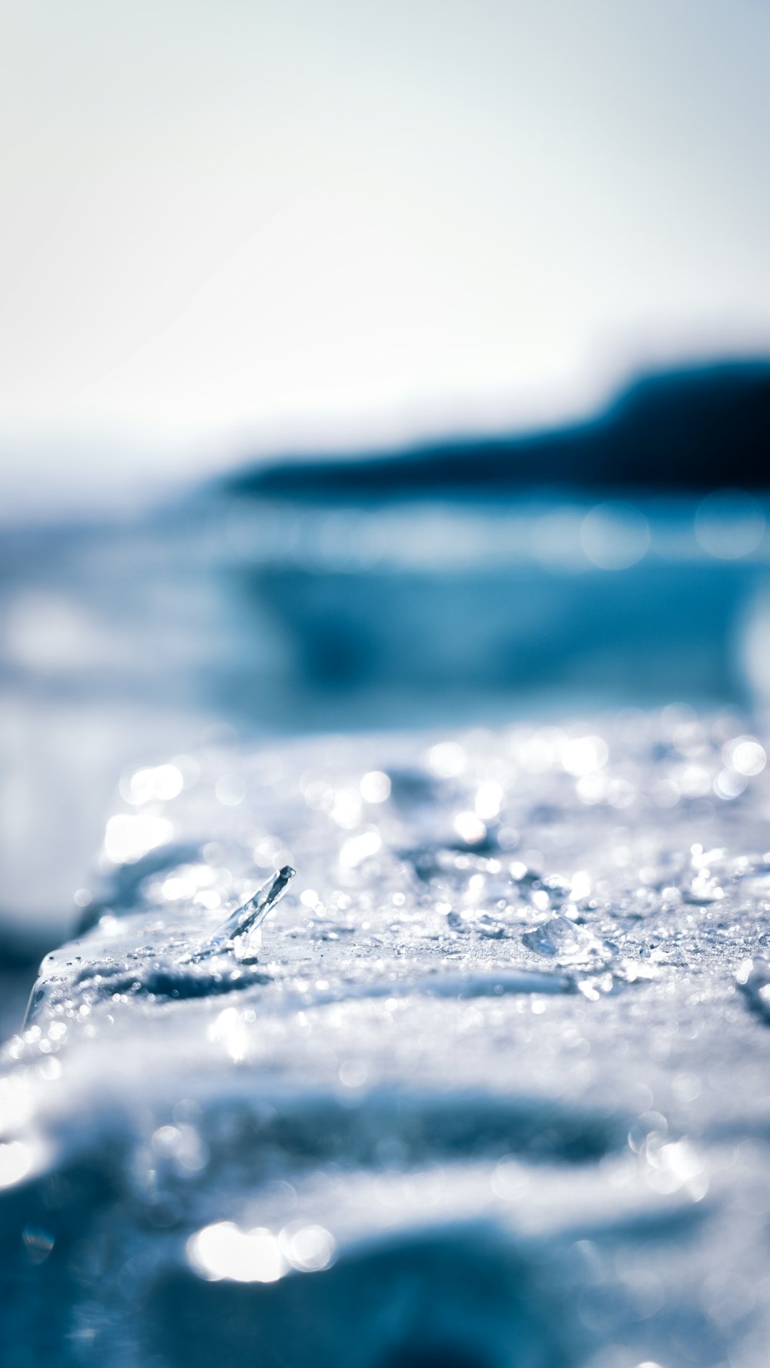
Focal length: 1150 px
Question: Estimate, in the real 3D scene, the distance from the point at (388,1102) to the translucent ice sliver at (245,924).
[A] 160 mm
[B] 36 mm
[C] 17 mm
[D] 76 mm
Answer: D

Question: Does the point at (61,1135) fall at a range of less than 360 mm from the camera?
[A] Yes
[B] No
Answer: A

Question: Estimate the camera's range to the translucent ice sliver.
[A] 256 mm
[B] 138 mm
Answer: A

Question: The point at (399,1156) — depth?
[A] 184 mm
[B] 362 mm
Answer: A

Question: how about the point at (388,1102), is it farther than 83 mm from the camera
[A] No
[B] Yes
Answer: B

Question: I'd like the distance from the camera to the point at (356,1079).
[A] 98 mm
[B] 193 mm
Answer: B

